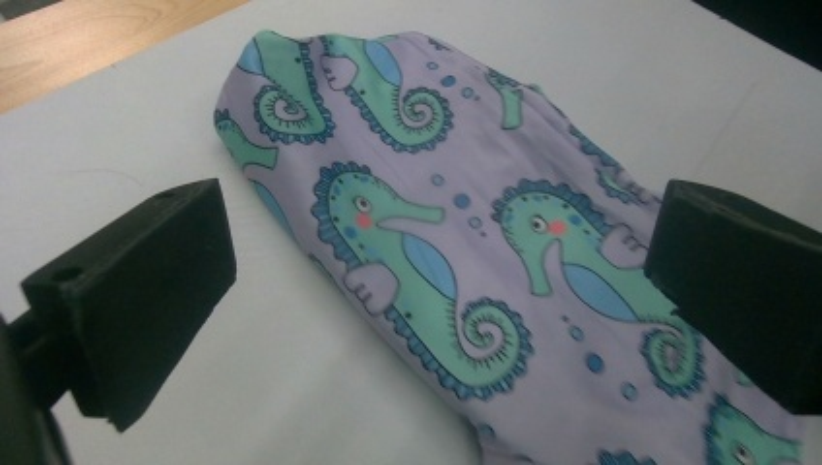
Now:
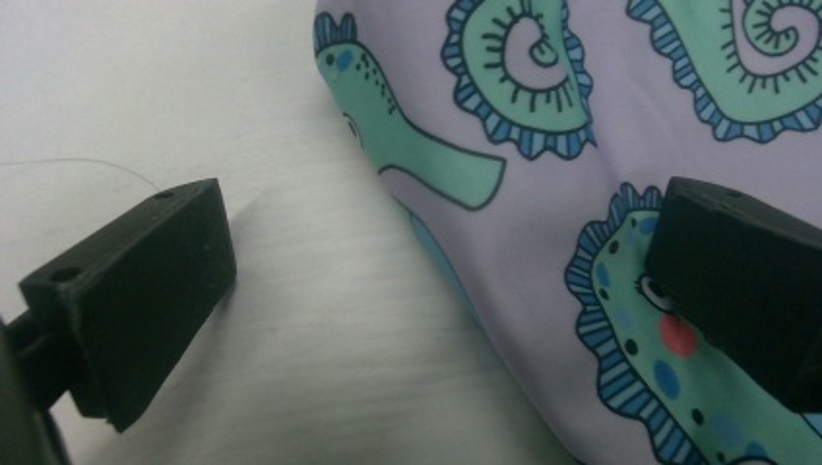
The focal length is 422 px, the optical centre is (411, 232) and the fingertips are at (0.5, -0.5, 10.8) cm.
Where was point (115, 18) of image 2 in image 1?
[120, 108]
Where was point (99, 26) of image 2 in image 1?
[112, 111]
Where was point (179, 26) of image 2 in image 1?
[152, 112]
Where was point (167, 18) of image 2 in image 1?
[147, 109]
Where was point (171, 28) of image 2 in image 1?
[148, 113]
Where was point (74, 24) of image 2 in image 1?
[100, 110]
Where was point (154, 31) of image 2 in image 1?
[140, 114]
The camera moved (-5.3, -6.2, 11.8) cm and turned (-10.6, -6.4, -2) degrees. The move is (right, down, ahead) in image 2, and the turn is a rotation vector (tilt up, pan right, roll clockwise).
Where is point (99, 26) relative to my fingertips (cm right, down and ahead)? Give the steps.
Match in image 1: (112, 111)
Lens distortion: too large to triangulate
Depth by eye ~ 11.3 cm
Right of the camera = (x - centre x) * depth / focal length = (99 - 411) * 11.3 / 422 = -8.4 cm
Down from the camera = (y - centre y) * depth / focal length = (26 - 232) * 11.3 / 422 = -5.5 cm
From the fingertips = (right, down, depth) - fingertips = (-8.4, -5.5, 11.3) - (0.5, -0.5, 10.8) = (-8.9, -5.0, 0.5) cm
Would closing now pinch that exact spot? no
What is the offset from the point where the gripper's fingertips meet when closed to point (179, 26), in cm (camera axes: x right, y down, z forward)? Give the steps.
Match in image 1: (152, 112)
Lens distortion: small, but there's too little parallax to triangulate reliably
Depth by eye ~ 11.4 cm
Right of the camera = (x - centre x) * depth / focal length = (179 - 411) * 11.4 / 422 = -6.3 cm
Down from the camera = (y - centre y) * depth / focal length = (26 - 232) * 11.4 / 422 = -5.6 cm
From the fingertips = (right, down, depth) - fingertips = (-6.3, -5.6, 11.4) - (0.5, -0.5, 10.8) = (-6.8, -5.1, 0.6) cm
Would closing now pinch that exact spot? no
